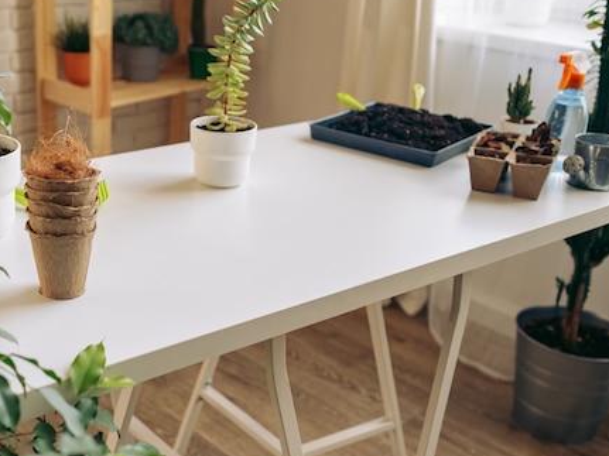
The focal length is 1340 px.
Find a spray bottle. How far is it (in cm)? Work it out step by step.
Location: (570, 102)
Endpoints: (563, 154), (575, 51)
Span in pixels = sqrt((575 - 563)**2 + (154 - 51)**2) = 104 px
Physical span ~ 18.3 cm
Depth = focal length * physical span / span in pixels = 1340 * 18.3 / 104 = 235.8 cm
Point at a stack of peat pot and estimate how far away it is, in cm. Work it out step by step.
Location: (61, 213)
Endpoints: (60, 133), (62, 298)
Span in pixels = sqrt((62 - 60)**2 + (298 - 133)**2) = 165 px
Physical span ~ 21.6 cm
Depth = focal length * physical span / span in pixels = 1340 * 21.6 / 165 = 175.4 cm
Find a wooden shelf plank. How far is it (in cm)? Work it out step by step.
Location: (123, 91)
Endpoints: (45, 96), (207, 84)
Span in pixels = sqrt((207 - 45)**2 + (96 - 84)**2) = 162 px
Physical span ~ 41.6 cm
Depth = focal length * physical span / span in pixels = 1340 * 41.6 / 162 = 344.1 cm
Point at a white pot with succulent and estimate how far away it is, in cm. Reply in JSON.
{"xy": [229, 95], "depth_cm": 211.7}
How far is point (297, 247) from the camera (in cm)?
195.4
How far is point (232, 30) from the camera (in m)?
2.074
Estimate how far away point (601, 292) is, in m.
2.935
